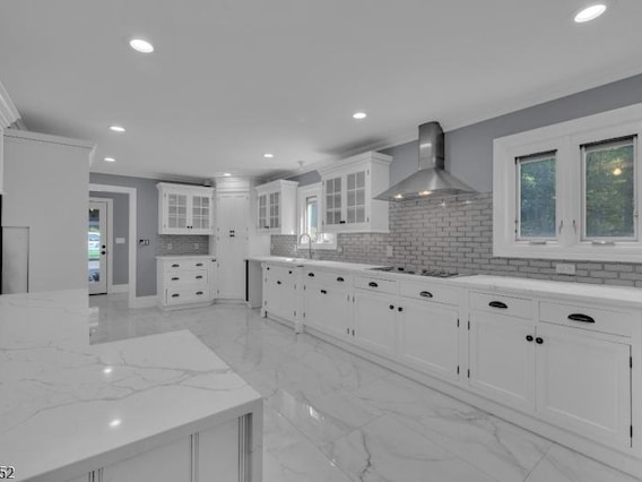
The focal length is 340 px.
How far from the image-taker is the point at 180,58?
2269 mm

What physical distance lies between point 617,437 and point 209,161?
5252mm

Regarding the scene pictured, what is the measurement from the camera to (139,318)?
17.7 ft

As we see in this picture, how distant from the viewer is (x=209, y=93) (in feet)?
9.16

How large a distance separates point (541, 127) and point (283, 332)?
368 centimetres

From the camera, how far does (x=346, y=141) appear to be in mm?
4202

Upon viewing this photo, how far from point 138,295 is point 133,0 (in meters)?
5.55

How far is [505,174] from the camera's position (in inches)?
122

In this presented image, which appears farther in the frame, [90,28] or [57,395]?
[90,28]

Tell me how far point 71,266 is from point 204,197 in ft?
10.9

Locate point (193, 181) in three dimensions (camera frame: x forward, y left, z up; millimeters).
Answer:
(6792, 2587, 1205)

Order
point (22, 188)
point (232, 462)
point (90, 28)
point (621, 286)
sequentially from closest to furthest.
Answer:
1. point (232, 462)
2. point (90, 28)
3. point (621, 286)
4. point (22, 188)

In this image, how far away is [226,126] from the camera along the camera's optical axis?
3.59 metres

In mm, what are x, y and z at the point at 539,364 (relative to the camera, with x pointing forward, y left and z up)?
(2276, -1460, -828)

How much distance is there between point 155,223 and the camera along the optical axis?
20.9 feet

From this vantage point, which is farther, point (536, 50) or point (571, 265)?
point (571, 265)

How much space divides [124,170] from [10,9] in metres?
4.41

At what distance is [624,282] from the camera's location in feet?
8.04

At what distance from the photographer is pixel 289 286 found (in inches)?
189

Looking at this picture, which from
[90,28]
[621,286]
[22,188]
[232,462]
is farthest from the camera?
[22,188]

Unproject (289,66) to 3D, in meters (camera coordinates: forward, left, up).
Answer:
(2.39, 0.22, 1.24)

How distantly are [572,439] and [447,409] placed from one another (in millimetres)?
766

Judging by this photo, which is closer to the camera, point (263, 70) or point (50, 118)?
point (263, 70)
